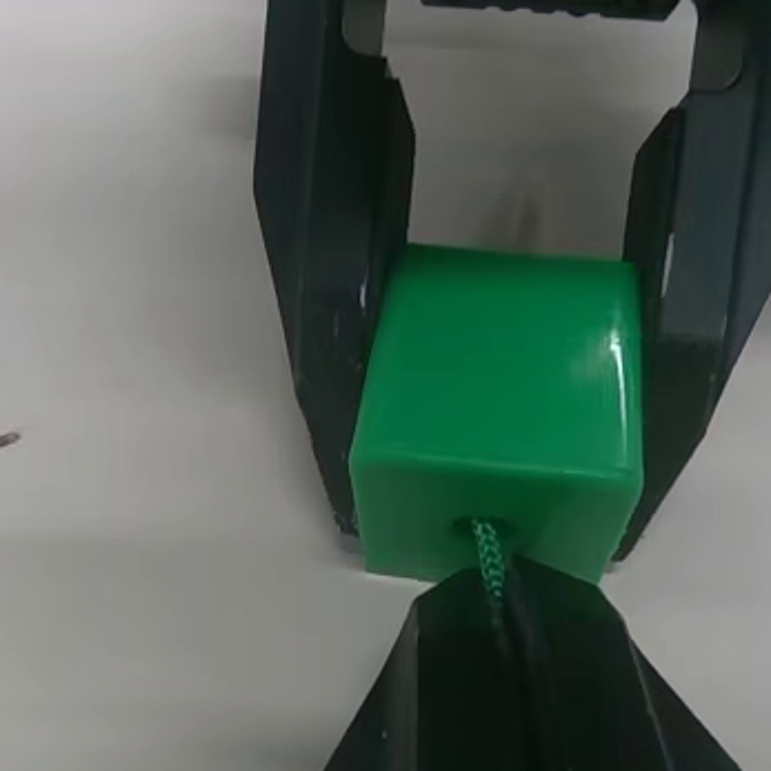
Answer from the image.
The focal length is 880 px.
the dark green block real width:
2.9 cm
